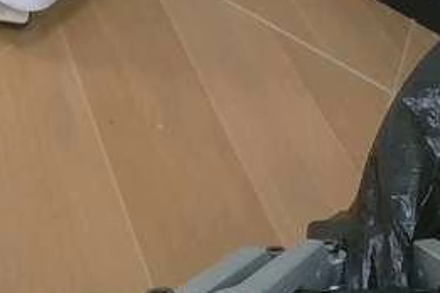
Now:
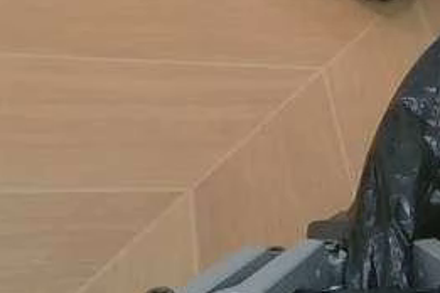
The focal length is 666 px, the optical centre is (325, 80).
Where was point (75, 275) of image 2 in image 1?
out of view
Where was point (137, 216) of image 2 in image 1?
out of view
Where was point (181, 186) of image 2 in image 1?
out of view
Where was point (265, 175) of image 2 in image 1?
out of view
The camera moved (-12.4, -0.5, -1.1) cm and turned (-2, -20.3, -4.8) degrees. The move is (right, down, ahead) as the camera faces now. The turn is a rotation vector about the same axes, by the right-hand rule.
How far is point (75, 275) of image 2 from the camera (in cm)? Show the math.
In image 1: out of view, so can't triangulate
Depth: about 46.5 cm
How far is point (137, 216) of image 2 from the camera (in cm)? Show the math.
In image 1: out of view, so can't triangulate
Depth: about 50.8 cm
